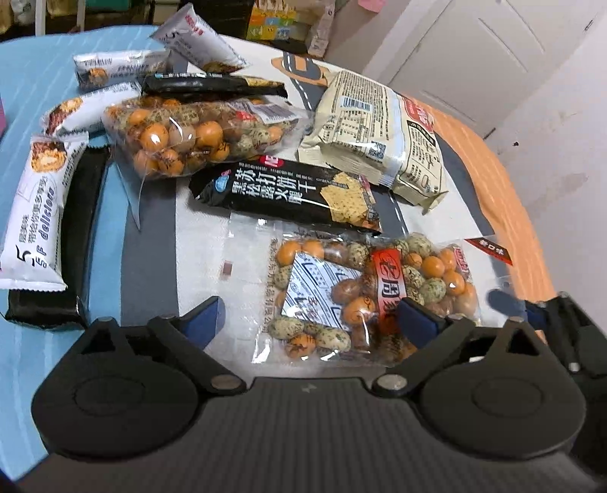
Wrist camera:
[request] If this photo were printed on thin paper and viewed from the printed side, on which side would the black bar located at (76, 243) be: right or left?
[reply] Left
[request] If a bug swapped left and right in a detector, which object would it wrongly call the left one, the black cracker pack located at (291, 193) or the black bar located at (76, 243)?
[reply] The black cracker pack
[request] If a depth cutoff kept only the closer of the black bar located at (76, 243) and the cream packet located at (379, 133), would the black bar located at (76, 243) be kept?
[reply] Yes
